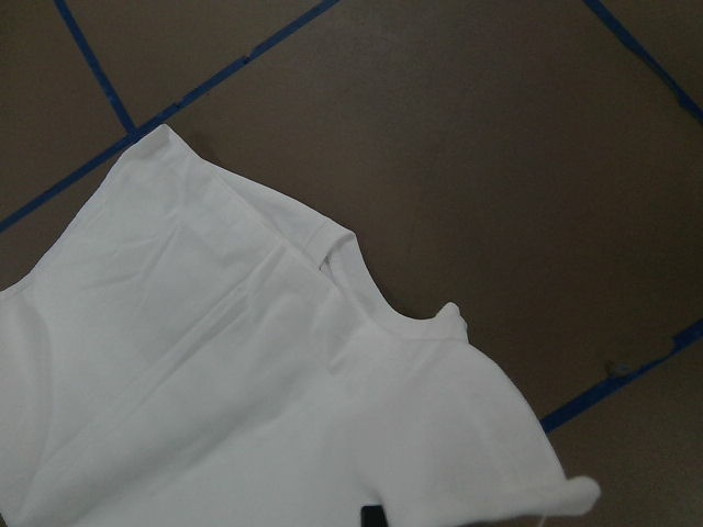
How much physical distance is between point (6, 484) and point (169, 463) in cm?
15.1

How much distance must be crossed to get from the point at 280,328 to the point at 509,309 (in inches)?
6.83

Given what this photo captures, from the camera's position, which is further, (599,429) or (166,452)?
(166,452)

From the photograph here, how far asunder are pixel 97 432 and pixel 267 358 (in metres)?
0.154

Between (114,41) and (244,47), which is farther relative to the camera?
(114,41)

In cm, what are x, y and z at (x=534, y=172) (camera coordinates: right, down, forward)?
(14.1, -6.9, 39.4)

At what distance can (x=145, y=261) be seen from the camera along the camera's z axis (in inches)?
17.17

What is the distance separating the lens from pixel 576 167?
38.9 cm

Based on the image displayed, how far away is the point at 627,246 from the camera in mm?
370

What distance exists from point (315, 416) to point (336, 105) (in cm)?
25.7

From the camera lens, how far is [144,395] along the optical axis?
0.406m

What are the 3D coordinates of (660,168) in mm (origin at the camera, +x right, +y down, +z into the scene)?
(229, -70, 378)

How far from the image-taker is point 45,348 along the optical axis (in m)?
0.437

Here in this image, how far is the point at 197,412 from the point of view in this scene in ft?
1.284

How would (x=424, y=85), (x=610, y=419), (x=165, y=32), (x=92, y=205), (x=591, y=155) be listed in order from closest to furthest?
1. (x=610, y=419)
2. (x=591, y=155)
3. (x=424, y=85)
4. (x=92, y=205)
5. (x=165, y=32)

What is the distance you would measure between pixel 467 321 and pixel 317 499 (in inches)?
6.53

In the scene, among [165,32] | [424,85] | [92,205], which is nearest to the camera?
[424,85]

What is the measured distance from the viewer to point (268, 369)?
15.33 inches

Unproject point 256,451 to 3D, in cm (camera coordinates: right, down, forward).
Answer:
(-7.2, 14.3, 38.2)

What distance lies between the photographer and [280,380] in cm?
38.7

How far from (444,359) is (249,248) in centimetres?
18.3

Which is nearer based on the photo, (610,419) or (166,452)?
(610,419)

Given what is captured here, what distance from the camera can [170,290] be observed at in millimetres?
427
